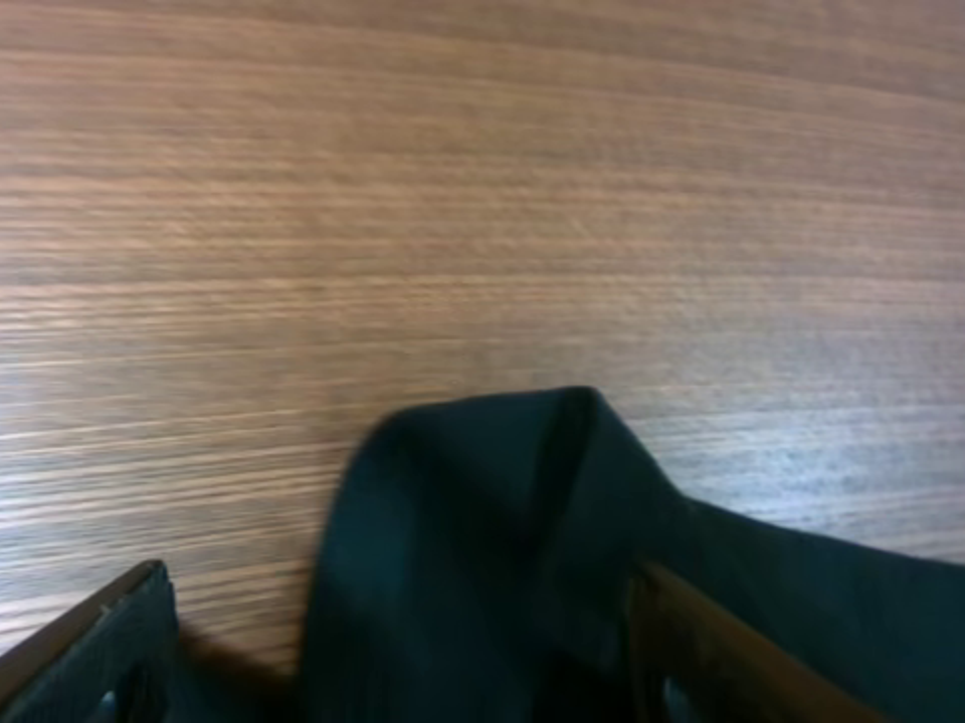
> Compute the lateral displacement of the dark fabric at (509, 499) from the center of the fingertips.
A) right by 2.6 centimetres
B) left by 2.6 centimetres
A
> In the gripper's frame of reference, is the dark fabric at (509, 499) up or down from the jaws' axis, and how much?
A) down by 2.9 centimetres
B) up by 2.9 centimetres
A
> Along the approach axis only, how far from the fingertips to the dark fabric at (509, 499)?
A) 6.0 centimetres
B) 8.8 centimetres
A
